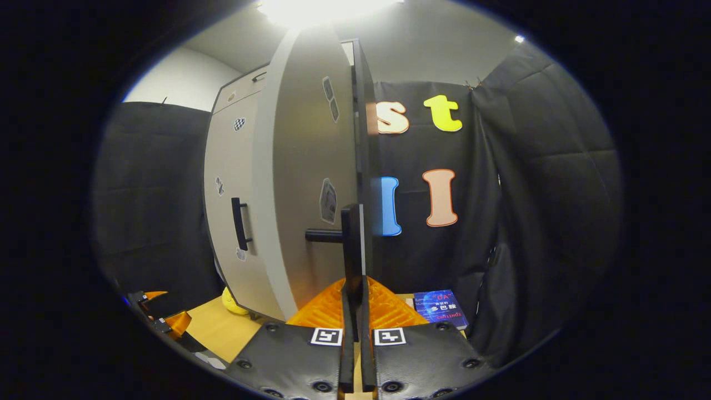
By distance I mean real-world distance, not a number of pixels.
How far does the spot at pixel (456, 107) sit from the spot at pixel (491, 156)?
That's roughly 0.144 m.

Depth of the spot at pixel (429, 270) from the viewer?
The spot at pixel (429, 270) sits about 0.337 m away.

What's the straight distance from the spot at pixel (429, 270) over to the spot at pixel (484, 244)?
roughly 0.134 m

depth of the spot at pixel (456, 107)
0.291 m.

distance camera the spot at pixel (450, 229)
Around 0.321 m.

